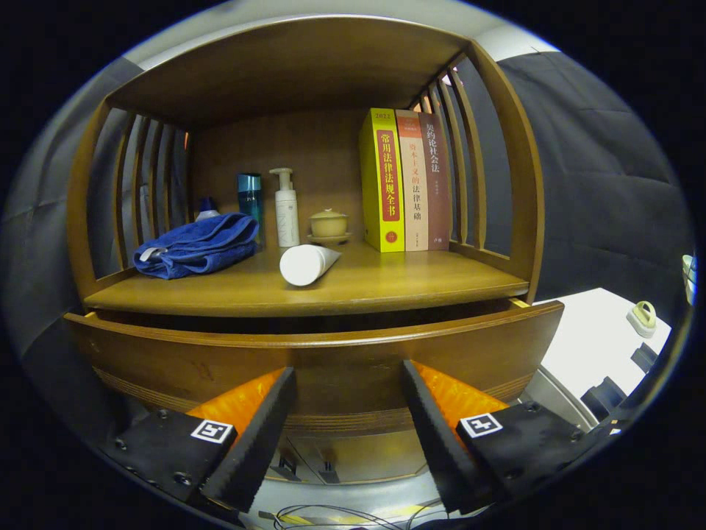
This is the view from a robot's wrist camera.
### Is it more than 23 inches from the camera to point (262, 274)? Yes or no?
no

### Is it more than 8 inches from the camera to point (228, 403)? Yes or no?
no

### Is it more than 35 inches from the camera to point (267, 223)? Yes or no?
no

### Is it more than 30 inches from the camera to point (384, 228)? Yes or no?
no

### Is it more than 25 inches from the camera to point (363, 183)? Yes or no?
no

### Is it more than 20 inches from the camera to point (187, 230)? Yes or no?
no

